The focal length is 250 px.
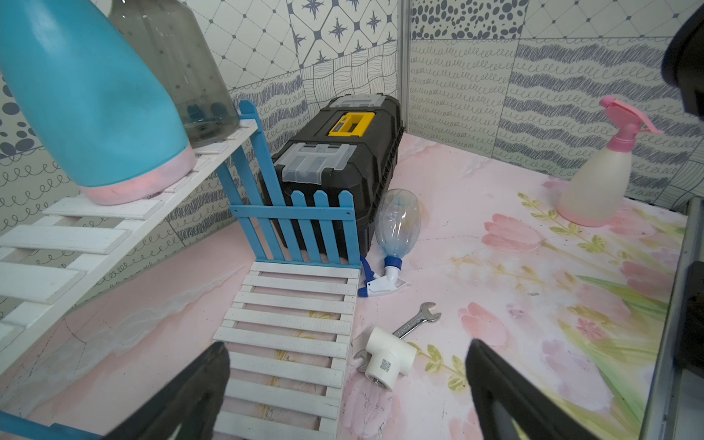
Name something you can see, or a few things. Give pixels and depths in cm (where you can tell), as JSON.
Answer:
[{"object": "clear bottle", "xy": [398, 225]}, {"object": "grey bottle", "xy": [179, 65], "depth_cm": 22.1}]

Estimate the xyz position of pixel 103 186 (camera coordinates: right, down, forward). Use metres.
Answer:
(-0.175, -0.018, 0.176)

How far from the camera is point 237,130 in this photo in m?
0.28

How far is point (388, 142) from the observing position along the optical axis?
22.33 inches

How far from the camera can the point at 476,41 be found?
66.3cm

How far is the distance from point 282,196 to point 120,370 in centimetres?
35.5

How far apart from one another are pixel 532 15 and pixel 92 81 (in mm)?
784

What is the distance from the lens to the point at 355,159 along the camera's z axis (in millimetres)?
402

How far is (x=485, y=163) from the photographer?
2.252ft

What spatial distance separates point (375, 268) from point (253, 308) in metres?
0.22

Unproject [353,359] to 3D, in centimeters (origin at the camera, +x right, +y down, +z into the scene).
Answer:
(0.8, 19.4, 35.2)

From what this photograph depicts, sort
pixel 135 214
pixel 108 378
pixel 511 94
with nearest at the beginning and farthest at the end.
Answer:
1. pixel 135 214
2. pixel 108 378
3. pixel 511 94

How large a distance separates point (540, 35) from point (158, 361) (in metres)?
0.96

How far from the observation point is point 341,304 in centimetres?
39.7

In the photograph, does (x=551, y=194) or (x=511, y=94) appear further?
(x=511, y=94)

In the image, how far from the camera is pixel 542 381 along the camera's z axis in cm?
30.7

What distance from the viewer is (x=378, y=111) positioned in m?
0.56

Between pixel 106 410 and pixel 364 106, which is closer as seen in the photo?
pixel 106 410
